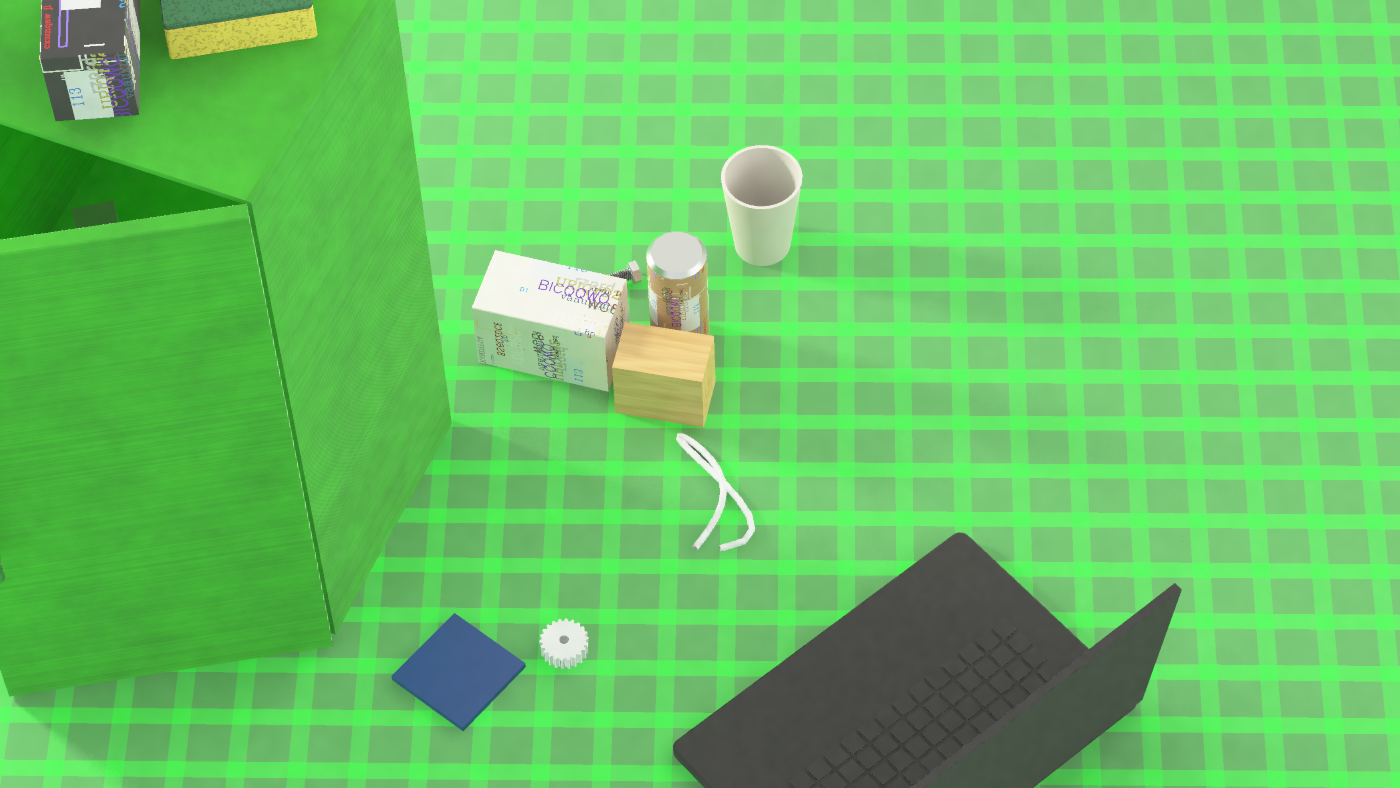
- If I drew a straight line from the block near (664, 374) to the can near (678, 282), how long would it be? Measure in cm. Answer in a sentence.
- A straight line from the block near (664, 374) to the can near (678, 282) would be 8 cm long.
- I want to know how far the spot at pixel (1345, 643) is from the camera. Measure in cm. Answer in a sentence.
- The range from the camera to the spot at pixel (1345, 643) is 317 cm.
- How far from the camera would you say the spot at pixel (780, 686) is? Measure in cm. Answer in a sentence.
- The camera is separated from the spot at pixel (780, 686) by 314 cm.
